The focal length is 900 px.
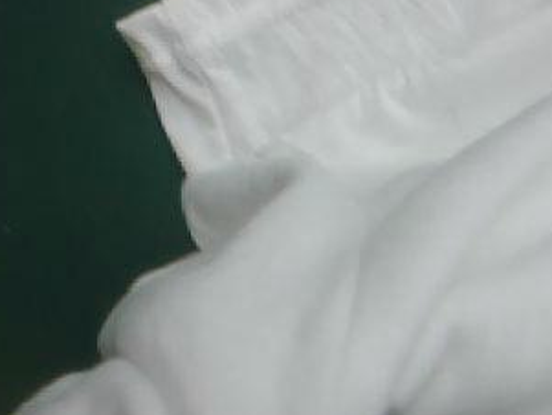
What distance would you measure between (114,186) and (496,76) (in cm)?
11.7

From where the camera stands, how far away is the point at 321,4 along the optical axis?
277mm

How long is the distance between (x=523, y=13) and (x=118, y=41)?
122 mm

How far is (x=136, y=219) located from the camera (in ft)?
0.901

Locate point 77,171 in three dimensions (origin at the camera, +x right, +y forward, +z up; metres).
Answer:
(-0.061, 0.279, 0.011)

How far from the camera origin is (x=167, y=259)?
271 mm

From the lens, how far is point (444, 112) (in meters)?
0.257

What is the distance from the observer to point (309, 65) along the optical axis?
270 mm

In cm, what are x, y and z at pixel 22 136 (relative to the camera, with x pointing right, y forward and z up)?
(-7.8, 28.2, 2.2)

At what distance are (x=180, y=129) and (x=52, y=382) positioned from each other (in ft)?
0.280

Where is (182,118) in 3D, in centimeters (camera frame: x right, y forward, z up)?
(-2.8, 27.6, 2.7)

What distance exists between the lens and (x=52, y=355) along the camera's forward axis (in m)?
0.270

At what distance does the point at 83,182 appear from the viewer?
0.912ft

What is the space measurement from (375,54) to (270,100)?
0.110ft

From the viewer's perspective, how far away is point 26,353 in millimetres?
271

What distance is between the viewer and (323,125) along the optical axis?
26.2 cm

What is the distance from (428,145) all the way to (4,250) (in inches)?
5.16
